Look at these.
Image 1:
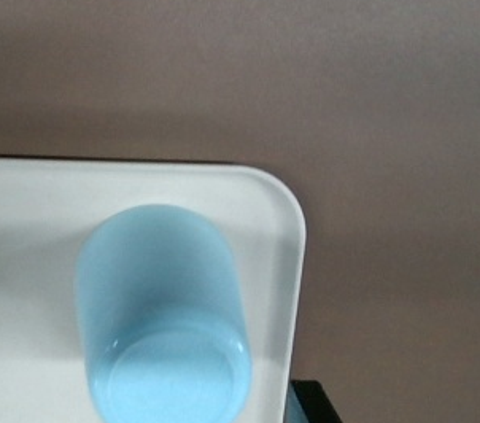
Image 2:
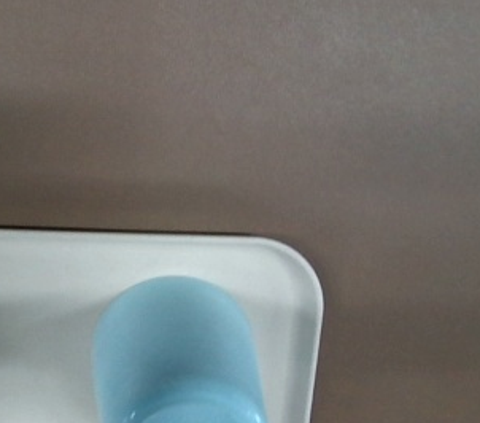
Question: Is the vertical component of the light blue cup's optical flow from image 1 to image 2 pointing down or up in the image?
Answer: Down.

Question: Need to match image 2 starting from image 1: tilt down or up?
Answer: Up.

